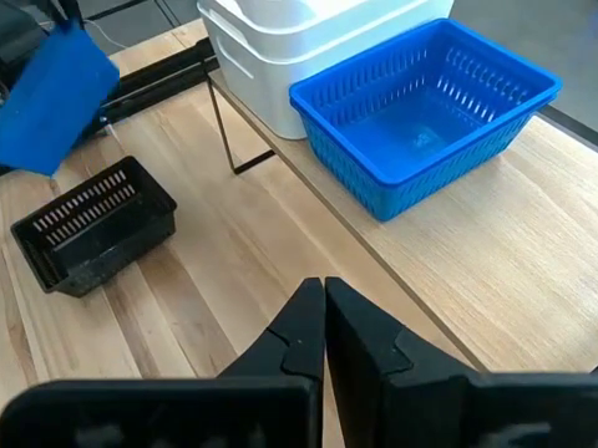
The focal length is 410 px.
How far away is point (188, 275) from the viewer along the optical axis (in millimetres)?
454

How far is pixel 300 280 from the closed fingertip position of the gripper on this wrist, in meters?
0.334

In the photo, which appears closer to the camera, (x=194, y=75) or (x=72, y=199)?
(x=72, y=199)

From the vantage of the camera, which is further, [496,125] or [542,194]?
[542,194]

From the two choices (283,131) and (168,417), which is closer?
(168,417)

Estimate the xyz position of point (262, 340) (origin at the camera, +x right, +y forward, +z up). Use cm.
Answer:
(-0.6, 6.9, -2.0)

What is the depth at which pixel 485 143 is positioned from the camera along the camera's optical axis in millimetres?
272

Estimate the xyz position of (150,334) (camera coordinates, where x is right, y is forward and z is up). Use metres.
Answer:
(-0.155, 0.416, -0.114)

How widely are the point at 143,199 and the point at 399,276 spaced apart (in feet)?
1.211

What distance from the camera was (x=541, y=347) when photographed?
237mm

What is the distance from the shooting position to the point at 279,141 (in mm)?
358

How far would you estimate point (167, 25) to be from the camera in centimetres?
248.8

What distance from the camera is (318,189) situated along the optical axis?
0.322 meters

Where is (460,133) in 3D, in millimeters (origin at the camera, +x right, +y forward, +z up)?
(134, 341, 75)

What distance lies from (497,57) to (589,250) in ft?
0.489

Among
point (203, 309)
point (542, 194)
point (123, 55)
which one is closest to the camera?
point (542, 194)

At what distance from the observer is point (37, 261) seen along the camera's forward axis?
1.415 ft

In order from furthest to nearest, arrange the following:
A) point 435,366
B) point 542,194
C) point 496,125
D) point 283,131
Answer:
point 283,131 > point 542,194 > point 496,125 > point 435,366

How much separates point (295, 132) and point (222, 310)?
20.3 cm

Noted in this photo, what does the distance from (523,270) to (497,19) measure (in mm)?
2518

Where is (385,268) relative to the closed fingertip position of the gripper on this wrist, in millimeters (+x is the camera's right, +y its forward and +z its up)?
(52, 173, -12)

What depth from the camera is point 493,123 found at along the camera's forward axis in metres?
0.254

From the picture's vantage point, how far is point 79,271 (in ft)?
1.353

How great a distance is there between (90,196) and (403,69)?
14.99 inches

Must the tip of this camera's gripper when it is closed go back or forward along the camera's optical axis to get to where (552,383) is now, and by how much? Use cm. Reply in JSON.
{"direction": "back", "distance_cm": 7.4}

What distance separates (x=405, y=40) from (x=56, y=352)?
1.460ft

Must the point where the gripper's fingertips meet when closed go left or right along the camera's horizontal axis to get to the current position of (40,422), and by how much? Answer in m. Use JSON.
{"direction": "left", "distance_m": 0.031}
